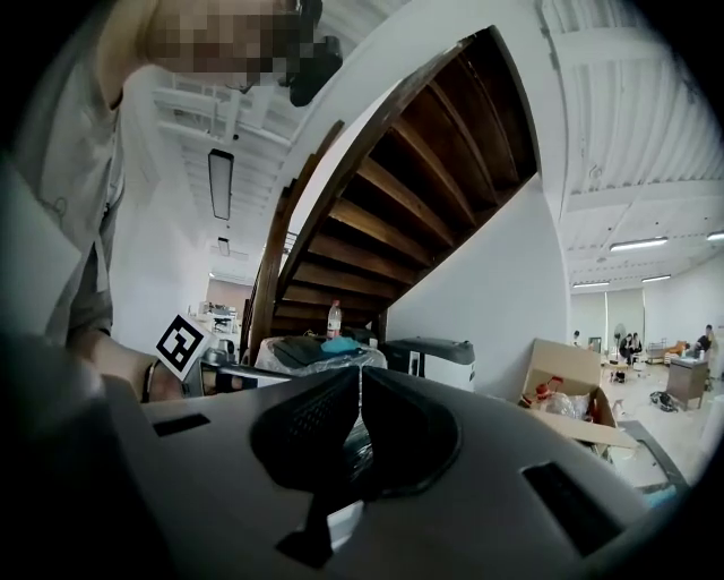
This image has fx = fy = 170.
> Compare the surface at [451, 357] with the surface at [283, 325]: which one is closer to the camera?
the surface at [451, 357]
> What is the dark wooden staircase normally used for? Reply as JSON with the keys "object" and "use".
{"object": "dark wooden staircase", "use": "walking up or down between floors"}
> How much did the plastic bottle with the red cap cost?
The photo can't show what the bottle cost, so I can't tell.
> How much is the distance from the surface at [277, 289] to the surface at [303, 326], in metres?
0.63 metres
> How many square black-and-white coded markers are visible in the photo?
There is one square black-and-white coded marker.
